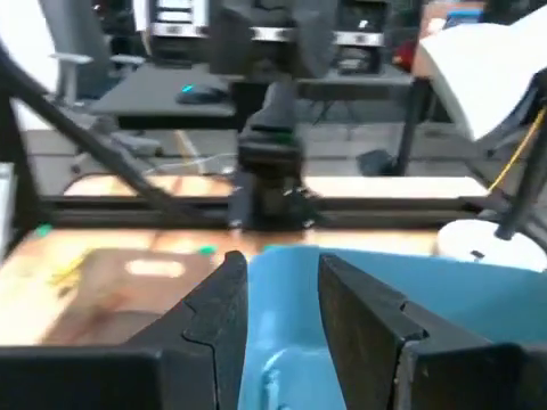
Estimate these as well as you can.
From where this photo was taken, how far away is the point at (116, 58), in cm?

286.9 centimeters

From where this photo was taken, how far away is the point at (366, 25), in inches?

11.4 inches

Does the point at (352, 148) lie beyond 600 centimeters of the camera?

nope

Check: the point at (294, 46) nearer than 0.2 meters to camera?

nope

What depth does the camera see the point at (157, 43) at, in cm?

28.1 centimeters

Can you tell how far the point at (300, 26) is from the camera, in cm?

25.0 centimeters

